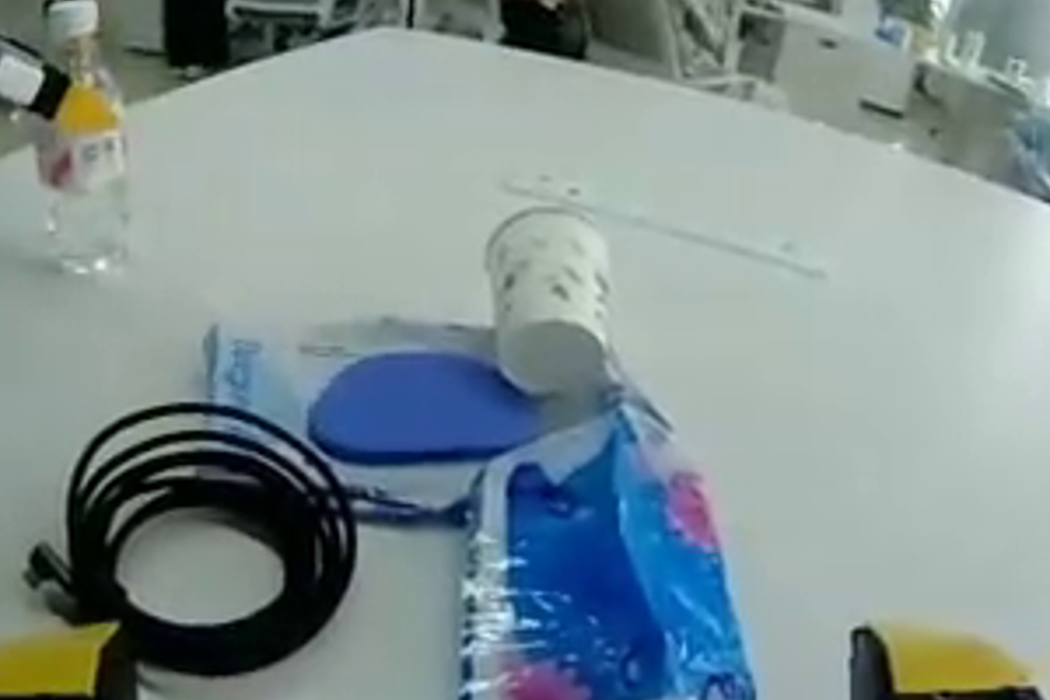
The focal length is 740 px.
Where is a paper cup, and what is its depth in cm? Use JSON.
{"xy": [551, 302], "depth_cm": 35.3}
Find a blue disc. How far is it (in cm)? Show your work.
Pixel: (418, 404)
Edge pixels: (313, 407), (540, 407)
Span in pixels = 540 - 313 = 227 px
Physical span ~ 11.2 cm
Depth = focal length * physical span / span in pixels = 740 * 11.2 / 227 = 36.5 cm
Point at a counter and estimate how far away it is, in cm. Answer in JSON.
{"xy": [1041, 442], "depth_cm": 40.0}
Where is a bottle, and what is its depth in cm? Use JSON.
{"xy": [85, 145], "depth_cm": 39.3}
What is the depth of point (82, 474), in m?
0.255
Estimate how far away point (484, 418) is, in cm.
35.6
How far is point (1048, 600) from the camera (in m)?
0.282
